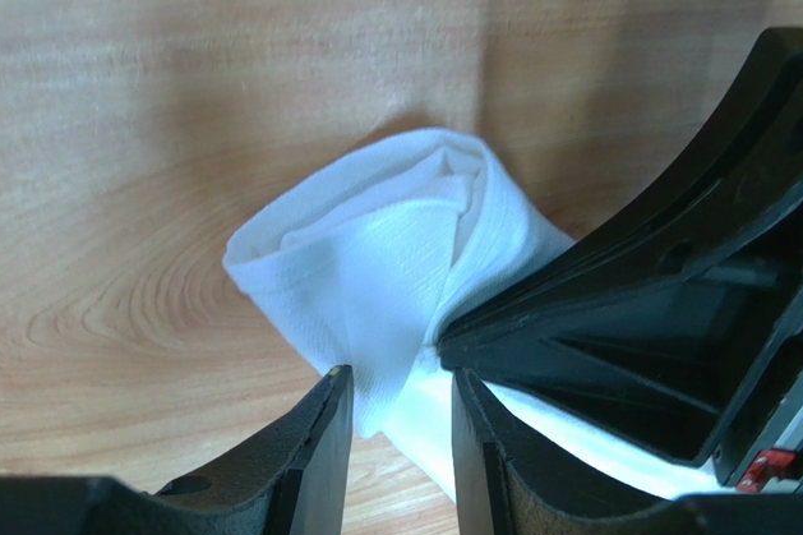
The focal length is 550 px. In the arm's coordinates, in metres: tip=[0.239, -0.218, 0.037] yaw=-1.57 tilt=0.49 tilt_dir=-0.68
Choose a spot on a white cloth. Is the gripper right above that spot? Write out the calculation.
White cloth: pixel (406, 233)
Spot straight below the gripper: (396, 369)
Error right in the image ≈ 0.004 m
Error up in the image ≈ 0.038 m
Image right, in the arm's axes = (cos(yaw), sin(yaw)) = (cos(-1.57), sin(-1.57)) = (0.001, -1.000)
Image up, in the arm's axes = (-sin(yaw), cos(yaw)) = (1.000, 0.001)
Move = error right · image right + error up · image up = 0.004 · (0.001, -1.000) + 0.038 · (1.000, 0.001) = (0.038, -0.004) m
Target = tip + move = (0.239, -0.218) + (0.038, -0.004) = (0.277, -0.222) m
Distance to move = √(0.038² + (-0.004)²) = 0.038 m
Lined up (within 0.02 m)? 0.038 ≥ 0.02, so no
